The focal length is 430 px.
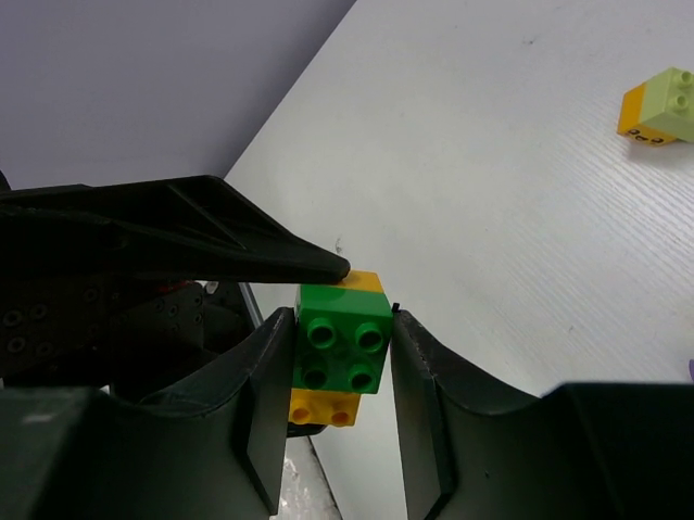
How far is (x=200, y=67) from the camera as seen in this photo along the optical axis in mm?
600

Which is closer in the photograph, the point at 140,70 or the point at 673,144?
the point at 673,144

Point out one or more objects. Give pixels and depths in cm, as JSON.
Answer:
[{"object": "dark green brick", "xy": [343, 338], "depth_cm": 13.9}]

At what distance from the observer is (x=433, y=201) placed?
41.4 centimetres

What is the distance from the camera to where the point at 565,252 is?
0.33 m

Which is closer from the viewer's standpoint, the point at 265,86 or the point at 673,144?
the point at 673,144

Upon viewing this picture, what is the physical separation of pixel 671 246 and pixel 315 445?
0.35 m

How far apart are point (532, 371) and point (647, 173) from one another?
0.16 m

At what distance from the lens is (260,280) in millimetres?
149

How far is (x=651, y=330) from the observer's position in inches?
10.94

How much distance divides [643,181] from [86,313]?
13.76 inches

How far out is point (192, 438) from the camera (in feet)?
0.17

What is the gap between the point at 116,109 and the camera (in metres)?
0.59

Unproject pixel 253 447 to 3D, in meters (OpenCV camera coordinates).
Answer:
(-0.018, 0.036, 0.083)

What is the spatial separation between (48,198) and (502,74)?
0.39m

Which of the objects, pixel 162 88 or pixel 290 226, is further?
pixel 162 88

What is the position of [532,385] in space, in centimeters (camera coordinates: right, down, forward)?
(13.7, 9.3, 31.5)

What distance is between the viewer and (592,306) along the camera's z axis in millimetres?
304
